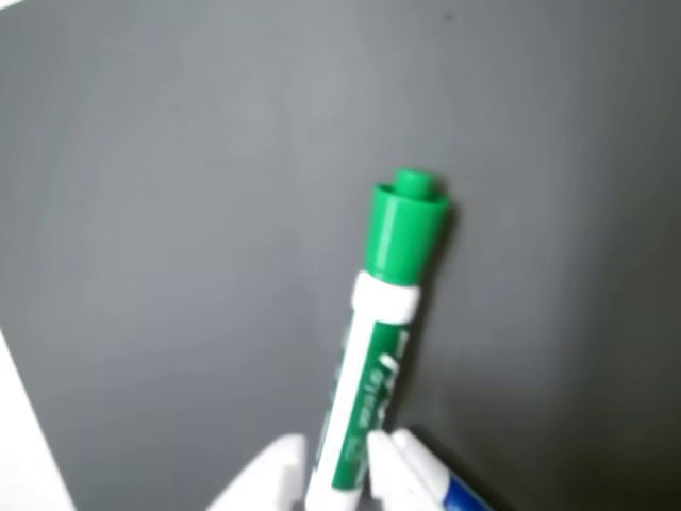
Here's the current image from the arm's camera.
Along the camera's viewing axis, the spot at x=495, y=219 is 9.6 centimeters out.
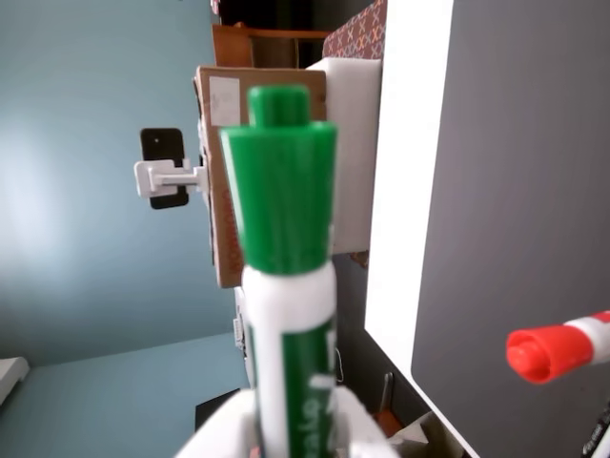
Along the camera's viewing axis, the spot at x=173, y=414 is 281.2 centimeters out.
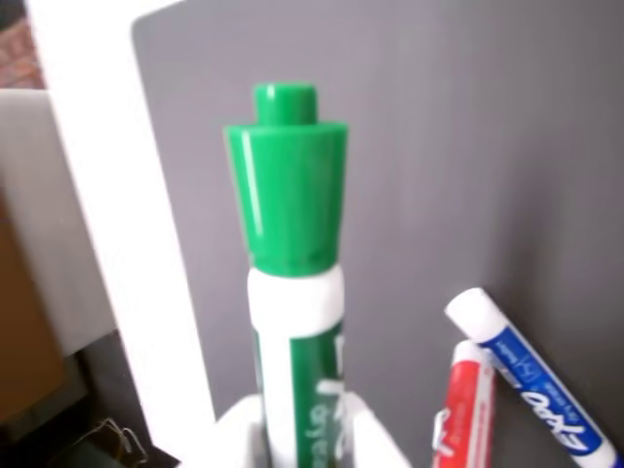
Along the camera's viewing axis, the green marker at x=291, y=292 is 6.3 centimeters out.
